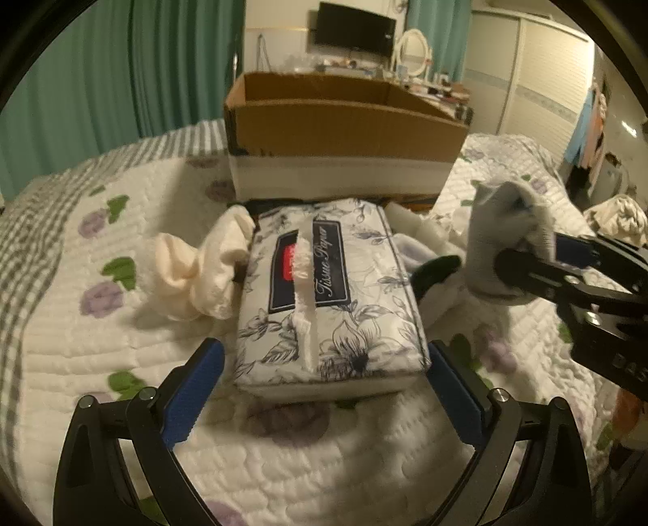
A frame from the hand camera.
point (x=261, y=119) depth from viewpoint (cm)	14.3
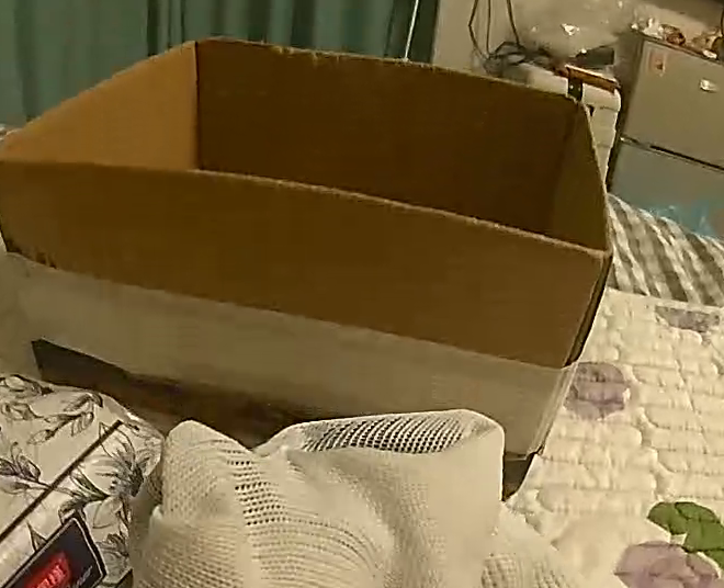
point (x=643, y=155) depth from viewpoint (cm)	170.9
